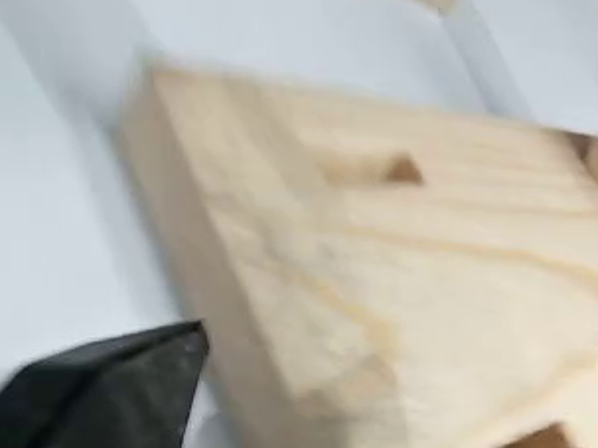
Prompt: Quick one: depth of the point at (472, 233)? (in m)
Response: 0.171 meters

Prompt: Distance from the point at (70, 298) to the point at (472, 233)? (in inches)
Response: 4.2 inches

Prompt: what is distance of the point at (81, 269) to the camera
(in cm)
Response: 13.1 centimeters

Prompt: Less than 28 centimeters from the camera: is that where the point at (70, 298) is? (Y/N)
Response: Y

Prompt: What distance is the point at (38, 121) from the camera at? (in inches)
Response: 6.0 inches

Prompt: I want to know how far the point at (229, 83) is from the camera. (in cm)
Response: 15.8 centimeters

